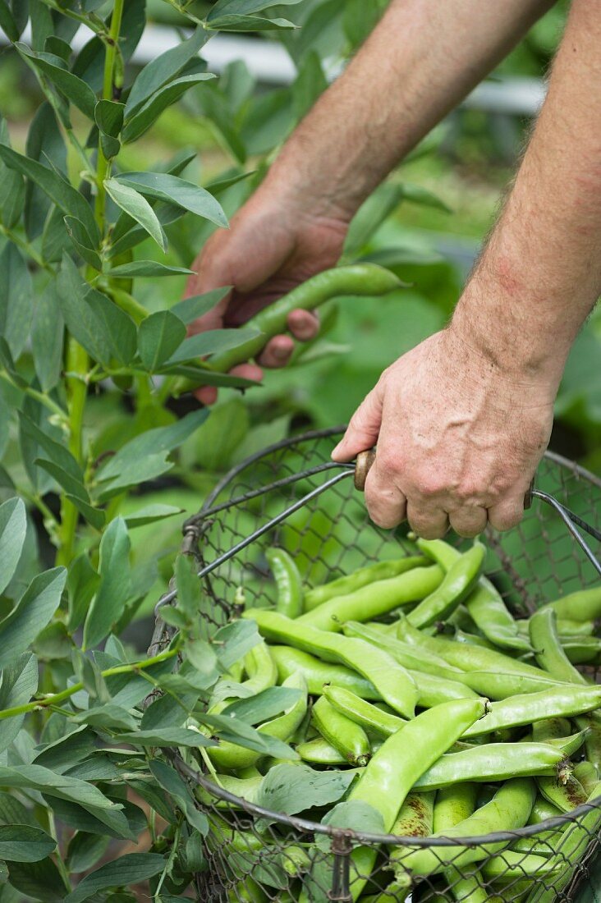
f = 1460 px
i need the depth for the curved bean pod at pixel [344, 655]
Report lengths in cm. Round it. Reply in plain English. From the viewpoint of this photo, the curved bean pod at pixel [344, 655] is 109 cm away.
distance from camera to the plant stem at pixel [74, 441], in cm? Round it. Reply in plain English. The distance from the camera to the plant stem at pixel [74, 441] is 121 cm.
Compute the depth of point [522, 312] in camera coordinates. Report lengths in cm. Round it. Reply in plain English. Point [522, 312] sits 101 cm from the camera.
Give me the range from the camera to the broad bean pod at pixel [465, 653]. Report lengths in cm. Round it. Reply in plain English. The broad bean pod at pixel [465, 653] is at a depth of 115 cm.
